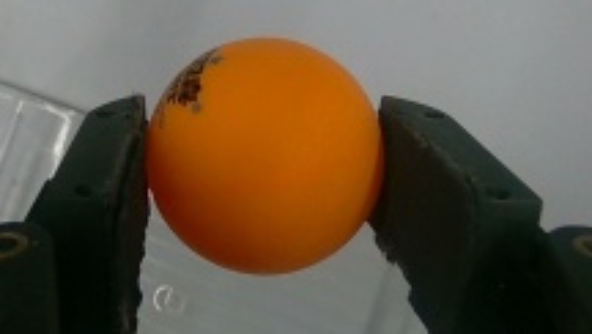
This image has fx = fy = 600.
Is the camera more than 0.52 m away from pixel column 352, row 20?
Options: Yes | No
No
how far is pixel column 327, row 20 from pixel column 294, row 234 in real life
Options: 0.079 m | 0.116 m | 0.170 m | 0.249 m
0.249 m
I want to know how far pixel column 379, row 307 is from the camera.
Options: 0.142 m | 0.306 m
0.306 m
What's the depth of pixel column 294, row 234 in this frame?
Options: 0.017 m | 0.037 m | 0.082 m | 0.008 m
0.082 m
